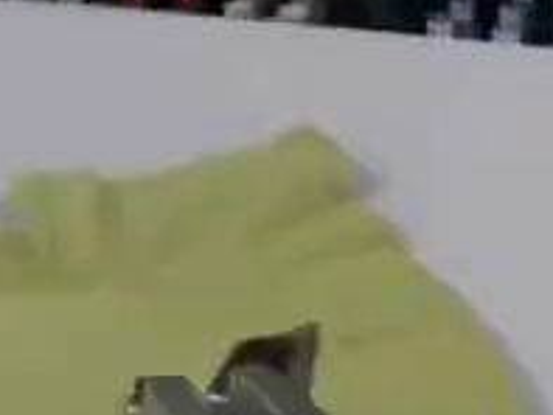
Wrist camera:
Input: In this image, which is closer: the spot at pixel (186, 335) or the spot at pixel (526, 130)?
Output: The spot at pixel (186, 335)
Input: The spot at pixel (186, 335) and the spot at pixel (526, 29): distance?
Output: 85.3 cm
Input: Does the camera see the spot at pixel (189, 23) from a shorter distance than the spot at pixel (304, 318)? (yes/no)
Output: No
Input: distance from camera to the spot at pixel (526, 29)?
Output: 110.7 cm
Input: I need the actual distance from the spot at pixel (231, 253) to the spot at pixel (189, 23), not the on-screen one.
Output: 24.3 cm
